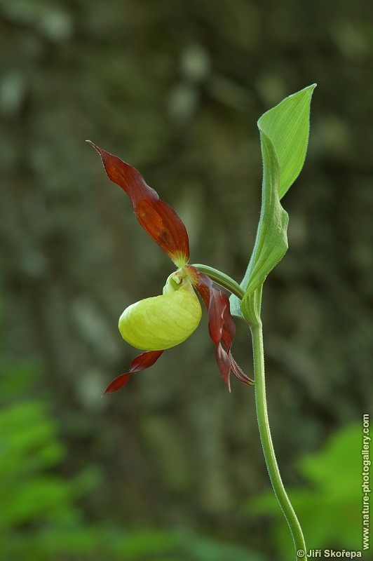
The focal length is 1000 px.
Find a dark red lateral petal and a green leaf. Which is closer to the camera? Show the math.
Dark red lateral petal: at (149, 208), depth ≈ 40.0 cm
Green leaf: at (274, 185), depth ≈ 34.8 cm
Depths: 34.8 < 40.0
Answer: green leaf
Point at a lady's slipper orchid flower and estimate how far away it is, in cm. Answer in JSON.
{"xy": [179, 287], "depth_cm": 41.7}
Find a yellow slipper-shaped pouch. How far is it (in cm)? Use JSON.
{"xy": [162, 318], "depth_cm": 38.6}
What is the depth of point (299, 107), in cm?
36.0
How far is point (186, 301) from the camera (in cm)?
39.8
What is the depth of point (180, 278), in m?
0.41
